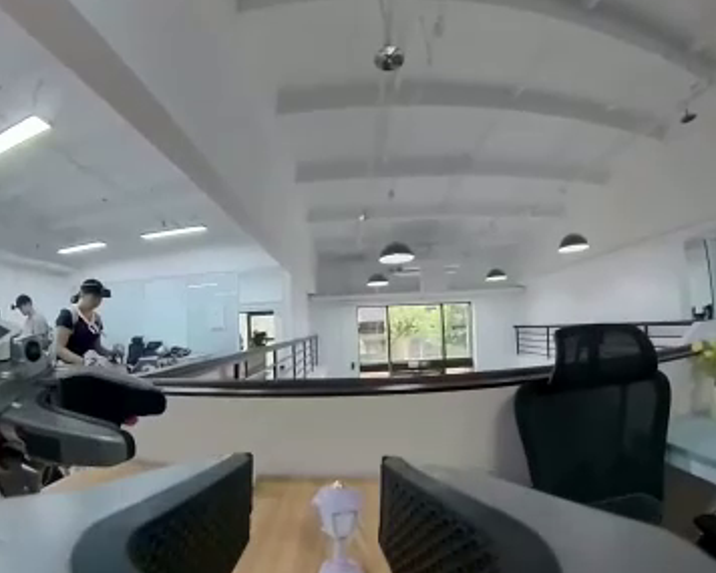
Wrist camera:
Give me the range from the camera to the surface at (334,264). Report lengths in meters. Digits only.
6.764
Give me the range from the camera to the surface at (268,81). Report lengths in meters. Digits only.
2.925
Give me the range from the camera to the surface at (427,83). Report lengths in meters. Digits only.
3.223
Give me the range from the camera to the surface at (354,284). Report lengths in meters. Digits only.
6.800
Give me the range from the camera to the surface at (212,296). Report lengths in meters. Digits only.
5.567
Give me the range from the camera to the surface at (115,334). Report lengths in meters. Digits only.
5.175
